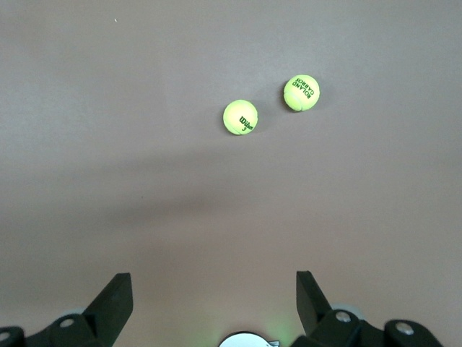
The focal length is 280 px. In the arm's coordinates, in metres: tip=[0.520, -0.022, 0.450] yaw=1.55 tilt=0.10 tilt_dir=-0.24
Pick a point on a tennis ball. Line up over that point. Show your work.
Tennis ball: at (302, 87)
Going straight down, the gripper lands at: (230, 156)
Offset right in the image ≈ 0.136 m
Offset up in the image ≈ 0.140 m
Image right, in the arm's axes = (cos(yaw), sin(yaw)) = (cos(1.55), sin(1.55)) = (0.021, 1.000)
Image up, in the arm's axes = (-sin(yaw), cos(yaw)) = (-1.000, 0.021)
Move = offset right × image right + offset up × image up = 0.136 × (0.021, 1.000) + 0.140 × (-1.000, 0.021) = (-0.137, 0.139) m
Goal = tip + move = (0.520, -0.022) + (-0.137, 0.139) = (0.383, 0.117) m
Length of the move = √((-0.137)² + 0.139²) = 0.195 m
Lined up already (within 0.02 m)? 0.195 ≥ 0.02, so no
